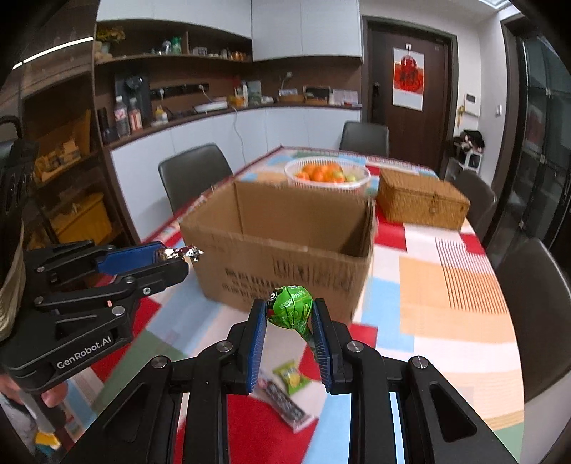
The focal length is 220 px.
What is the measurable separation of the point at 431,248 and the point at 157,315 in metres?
0.564

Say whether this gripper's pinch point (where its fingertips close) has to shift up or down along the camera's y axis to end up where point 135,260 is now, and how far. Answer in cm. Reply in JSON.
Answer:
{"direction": "up", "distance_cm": 2.6}

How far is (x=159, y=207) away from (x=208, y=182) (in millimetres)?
351

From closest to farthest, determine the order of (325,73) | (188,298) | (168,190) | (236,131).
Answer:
(188,298) < (168,190) < (236,131) < (325,73)

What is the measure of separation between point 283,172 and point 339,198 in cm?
55.0

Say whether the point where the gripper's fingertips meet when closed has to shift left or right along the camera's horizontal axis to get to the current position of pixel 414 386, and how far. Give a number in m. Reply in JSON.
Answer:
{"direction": "right", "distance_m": 0.040}

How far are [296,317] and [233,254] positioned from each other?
5.72 inches

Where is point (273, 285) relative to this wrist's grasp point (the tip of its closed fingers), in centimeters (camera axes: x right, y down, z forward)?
(-1.9, 0.8, 11.8)

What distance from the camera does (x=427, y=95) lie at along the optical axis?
4.912 ft

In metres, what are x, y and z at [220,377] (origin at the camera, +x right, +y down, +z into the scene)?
(-0.023, 0.044, 0.062)

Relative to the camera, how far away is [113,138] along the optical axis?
2.307 ft

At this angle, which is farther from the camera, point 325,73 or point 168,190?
point 325,73

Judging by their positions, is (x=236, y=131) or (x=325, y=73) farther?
(x=325, y=73)

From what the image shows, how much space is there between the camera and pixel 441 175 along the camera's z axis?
70.71 inches

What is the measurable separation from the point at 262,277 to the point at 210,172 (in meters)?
0.864

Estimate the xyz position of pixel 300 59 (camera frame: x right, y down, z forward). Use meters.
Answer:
(0.110, -1.826, 1.576)

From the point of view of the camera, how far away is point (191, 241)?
0.835 feet

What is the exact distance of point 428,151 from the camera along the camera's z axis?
185.3 centimetres

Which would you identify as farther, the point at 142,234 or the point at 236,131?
the point at 236,131

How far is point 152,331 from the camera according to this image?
0.281 metres

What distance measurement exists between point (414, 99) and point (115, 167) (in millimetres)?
2501

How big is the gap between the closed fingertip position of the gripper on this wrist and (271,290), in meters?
0.129

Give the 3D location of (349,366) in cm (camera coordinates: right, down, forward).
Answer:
(2.3, 4.5, 7.1)

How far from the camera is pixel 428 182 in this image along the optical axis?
1.668ft

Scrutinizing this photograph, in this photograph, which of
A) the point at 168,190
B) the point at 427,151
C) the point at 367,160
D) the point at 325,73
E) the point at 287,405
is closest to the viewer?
the point at 287,405

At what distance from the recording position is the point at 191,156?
86.9 centimetres

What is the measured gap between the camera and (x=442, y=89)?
4.520 feet
